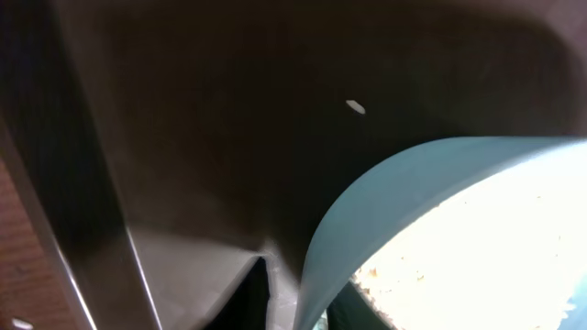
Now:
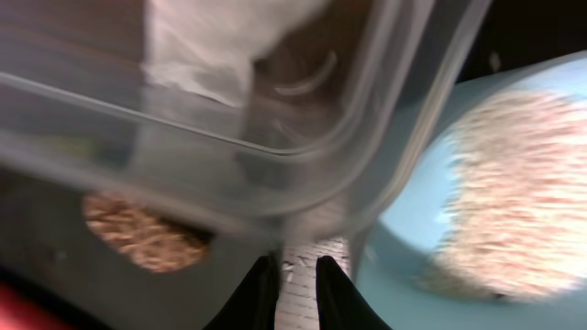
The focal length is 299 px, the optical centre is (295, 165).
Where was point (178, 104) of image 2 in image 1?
out of view
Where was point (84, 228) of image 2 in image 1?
out of view
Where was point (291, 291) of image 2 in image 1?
out of view
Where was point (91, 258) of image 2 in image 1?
out of view
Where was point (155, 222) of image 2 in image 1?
out of view
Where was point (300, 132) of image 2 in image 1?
out of view
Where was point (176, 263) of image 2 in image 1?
out of view
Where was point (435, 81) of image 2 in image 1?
out of view
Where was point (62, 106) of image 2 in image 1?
out of view
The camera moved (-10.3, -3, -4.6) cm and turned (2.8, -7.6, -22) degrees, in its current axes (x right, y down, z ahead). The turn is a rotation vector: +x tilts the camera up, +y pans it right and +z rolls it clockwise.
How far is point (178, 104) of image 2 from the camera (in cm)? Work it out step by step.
Same point in image 1: out of view, so can't triangulate
Depth: about 14.8 cm
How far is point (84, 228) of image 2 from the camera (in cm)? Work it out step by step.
Same point in image 1: out of view, so can't triangulate
Depth: about 17.5 cm
